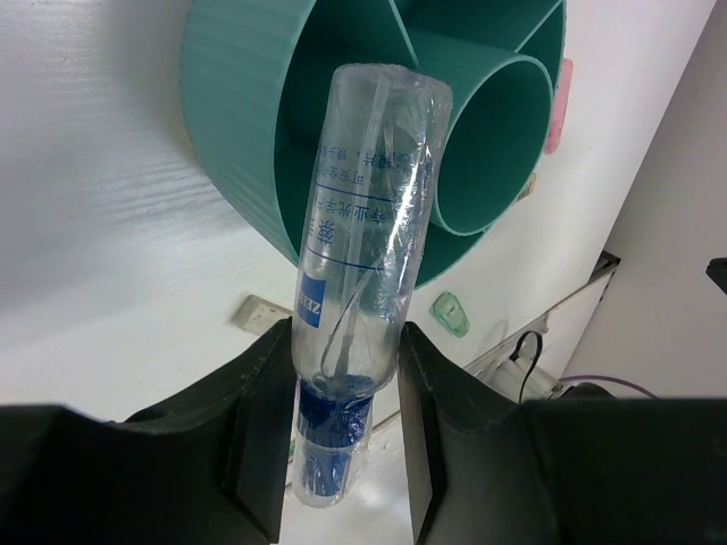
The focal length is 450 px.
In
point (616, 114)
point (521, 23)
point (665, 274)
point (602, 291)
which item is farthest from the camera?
point (602, 291)

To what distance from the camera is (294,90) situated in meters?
0.184

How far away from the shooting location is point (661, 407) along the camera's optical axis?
0.034 meters

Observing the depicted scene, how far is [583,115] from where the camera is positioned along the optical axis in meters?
0.428

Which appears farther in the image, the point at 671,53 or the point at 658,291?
the point at 658,291

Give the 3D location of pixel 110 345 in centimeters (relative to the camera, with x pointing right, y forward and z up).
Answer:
(-13.2, 22.7, -3.7)

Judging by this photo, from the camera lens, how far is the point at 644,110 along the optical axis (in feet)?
1.728

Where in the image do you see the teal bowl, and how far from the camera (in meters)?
(228, 137), 0.140 meters

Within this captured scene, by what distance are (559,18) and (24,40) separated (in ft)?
0.645

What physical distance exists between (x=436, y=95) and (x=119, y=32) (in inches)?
5.22

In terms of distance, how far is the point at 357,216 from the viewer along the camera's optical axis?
108mm

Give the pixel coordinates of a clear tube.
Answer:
[369, 203]

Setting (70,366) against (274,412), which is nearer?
(274,412)

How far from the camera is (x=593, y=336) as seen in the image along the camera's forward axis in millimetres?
860

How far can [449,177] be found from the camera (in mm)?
183

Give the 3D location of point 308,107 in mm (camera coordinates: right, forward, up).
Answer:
(-24, 179, 67)

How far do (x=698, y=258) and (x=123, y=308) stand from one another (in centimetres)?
78.2

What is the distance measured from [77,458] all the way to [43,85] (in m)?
0.171

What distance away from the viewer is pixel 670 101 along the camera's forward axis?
63.9 centimetres
